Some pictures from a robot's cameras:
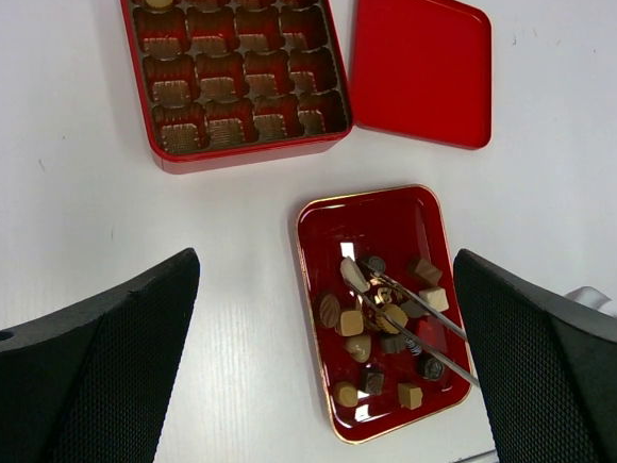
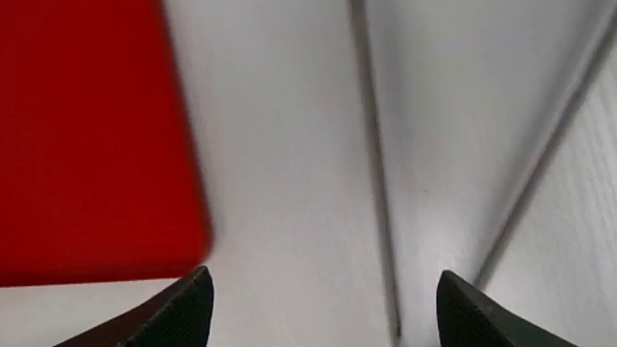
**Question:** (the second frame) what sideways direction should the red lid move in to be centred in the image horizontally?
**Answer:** Right

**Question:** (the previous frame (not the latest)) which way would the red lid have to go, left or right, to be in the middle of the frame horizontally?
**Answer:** Left

